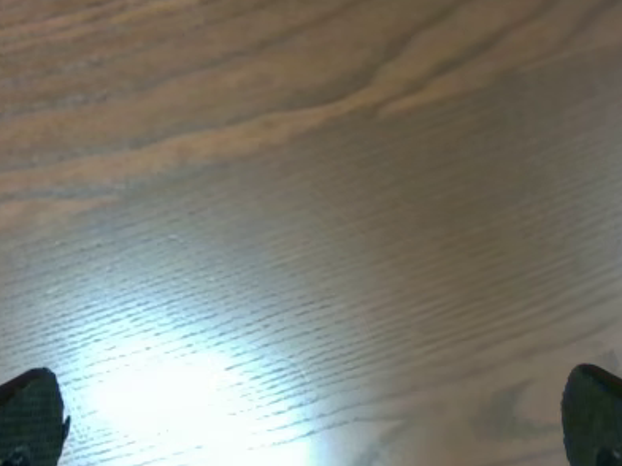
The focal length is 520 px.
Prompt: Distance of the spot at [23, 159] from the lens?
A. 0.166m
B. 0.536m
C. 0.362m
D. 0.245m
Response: D. 0.245m

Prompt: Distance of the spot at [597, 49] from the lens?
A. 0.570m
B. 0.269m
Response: B. 0.269m

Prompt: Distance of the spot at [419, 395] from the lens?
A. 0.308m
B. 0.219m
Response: A. 0.308m

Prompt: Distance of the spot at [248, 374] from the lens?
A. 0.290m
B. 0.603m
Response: A. 0.290m

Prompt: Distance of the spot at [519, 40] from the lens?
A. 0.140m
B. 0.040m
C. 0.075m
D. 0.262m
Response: D. 0.262m

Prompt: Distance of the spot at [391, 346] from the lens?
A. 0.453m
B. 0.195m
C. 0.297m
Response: C. 0.297m

